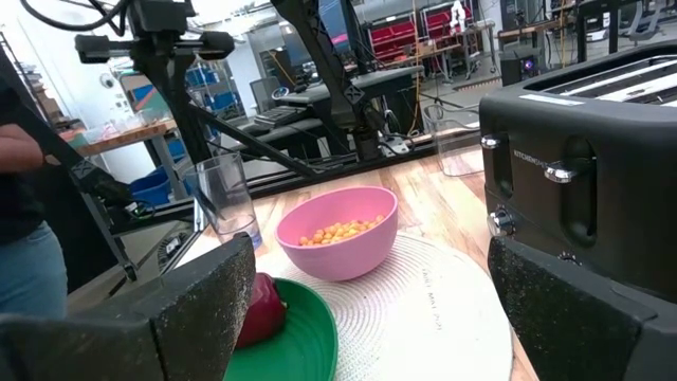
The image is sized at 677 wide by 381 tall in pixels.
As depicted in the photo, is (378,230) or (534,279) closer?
(534,279)

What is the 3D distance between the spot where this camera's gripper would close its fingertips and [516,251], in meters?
0.041

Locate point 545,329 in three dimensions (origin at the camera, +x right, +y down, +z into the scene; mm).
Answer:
(51, 34, 84)

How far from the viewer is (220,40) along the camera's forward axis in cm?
48.5

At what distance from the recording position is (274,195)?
83.3 cm

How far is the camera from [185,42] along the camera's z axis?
461mm

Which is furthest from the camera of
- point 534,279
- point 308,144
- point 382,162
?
point 308,144

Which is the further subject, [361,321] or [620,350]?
[361,321]

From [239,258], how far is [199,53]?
473mm

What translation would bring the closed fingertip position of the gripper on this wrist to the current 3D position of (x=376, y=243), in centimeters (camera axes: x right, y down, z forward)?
(3.0, 3.7, 26.5)

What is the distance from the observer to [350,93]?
0.698 m

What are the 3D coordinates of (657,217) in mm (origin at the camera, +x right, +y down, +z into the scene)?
(190, 15, 203)

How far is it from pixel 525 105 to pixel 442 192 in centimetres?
29.4

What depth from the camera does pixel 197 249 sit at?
60.6 centimetres

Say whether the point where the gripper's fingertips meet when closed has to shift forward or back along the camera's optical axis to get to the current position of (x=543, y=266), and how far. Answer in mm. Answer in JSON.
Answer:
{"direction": "back", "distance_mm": 25}

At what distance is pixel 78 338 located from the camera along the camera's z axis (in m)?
0.046

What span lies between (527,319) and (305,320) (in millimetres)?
273

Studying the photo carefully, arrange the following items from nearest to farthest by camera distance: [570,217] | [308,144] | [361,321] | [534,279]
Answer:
[534,279] < [570,217] < [361,321] < [308,144]

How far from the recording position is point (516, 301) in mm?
95

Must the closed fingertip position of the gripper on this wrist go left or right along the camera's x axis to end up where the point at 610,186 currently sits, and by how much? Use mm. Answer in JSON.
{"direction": "right", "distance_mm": 168}

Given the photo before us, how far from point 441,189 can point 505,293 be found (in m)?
0.515

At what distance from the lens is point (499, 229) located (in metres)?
0.383

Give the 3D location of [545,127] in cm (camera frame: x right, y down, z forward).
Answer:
(16.7, -5.3, 27.6)

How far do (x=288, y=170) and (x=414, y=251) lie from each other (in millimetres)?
531

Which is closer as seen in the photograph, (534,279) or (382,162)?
(534,279)

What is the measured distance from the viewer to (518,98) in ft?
1.062
